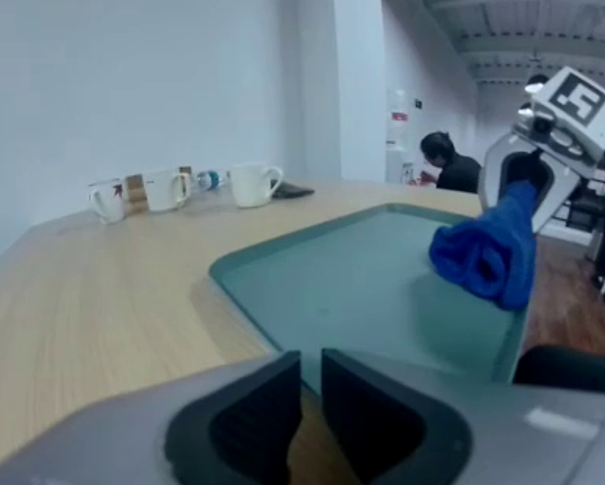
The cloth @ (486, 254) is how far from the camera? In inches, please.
6
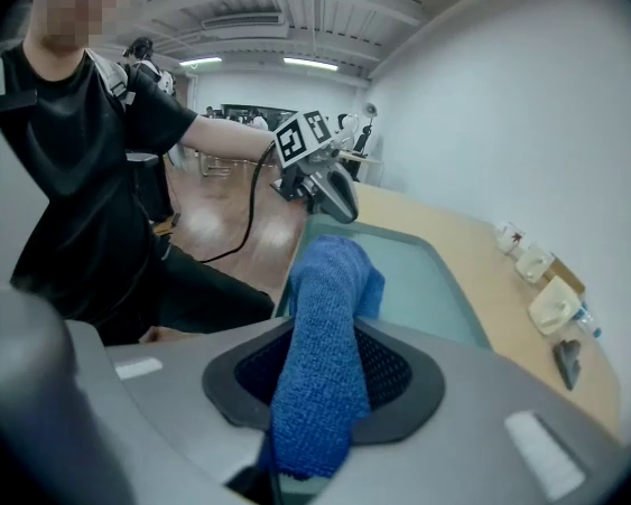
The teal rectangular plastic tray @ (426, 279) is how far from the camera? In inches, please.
9
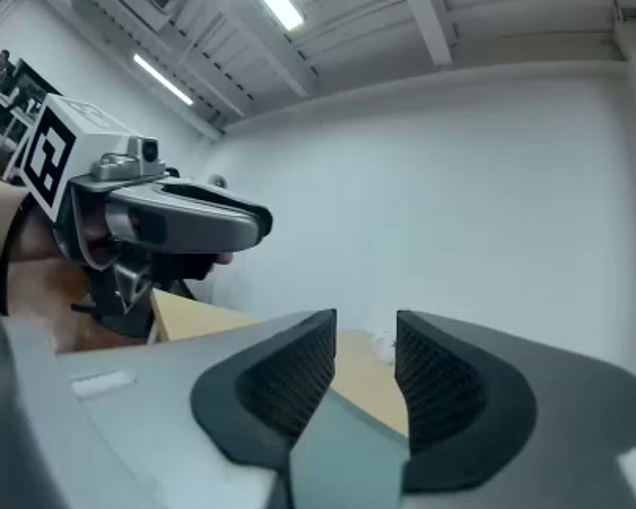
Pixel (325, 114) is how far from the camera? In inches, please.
89
